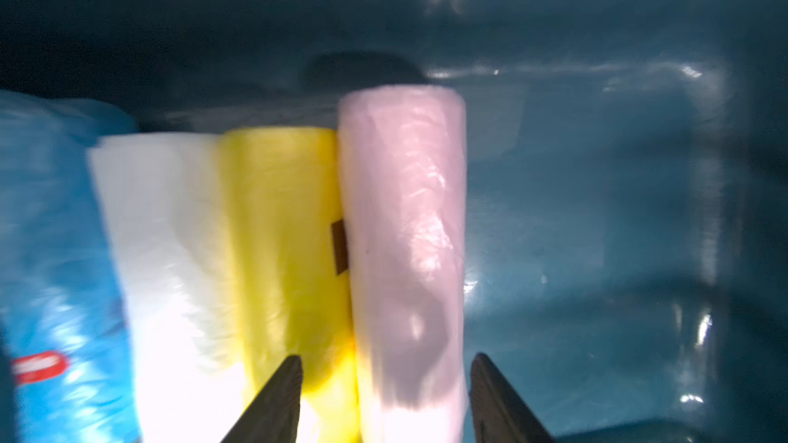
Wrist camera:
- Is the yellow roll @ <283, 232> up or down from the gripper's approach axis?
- up
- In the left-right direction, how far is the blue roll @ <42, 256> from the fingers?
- 10.9 centimetres to the left
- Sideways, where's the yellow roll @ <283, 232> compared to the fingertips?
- 3.3 centimetres to the left
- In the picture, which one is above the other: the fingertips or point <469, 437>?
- the fingertips
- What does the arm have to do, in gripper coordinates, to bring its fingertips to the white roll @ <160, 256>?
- 7.3 centimetres to the left, 2.6 centimetres up, 1.9 centimetres forward
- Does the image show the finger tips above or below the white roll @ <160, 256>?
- below
